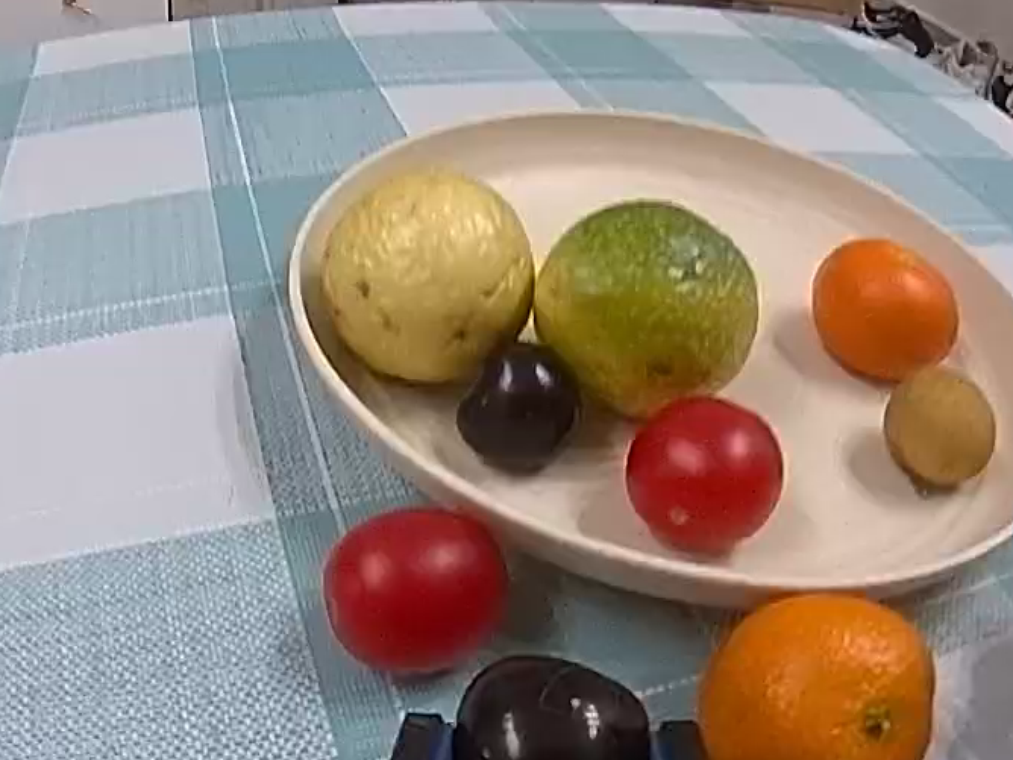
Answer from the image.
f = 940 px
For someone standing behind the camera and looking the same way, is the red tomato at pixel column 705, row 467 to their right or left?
right
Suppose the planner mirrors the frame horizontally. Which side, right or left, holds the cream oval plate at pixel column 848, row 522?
left
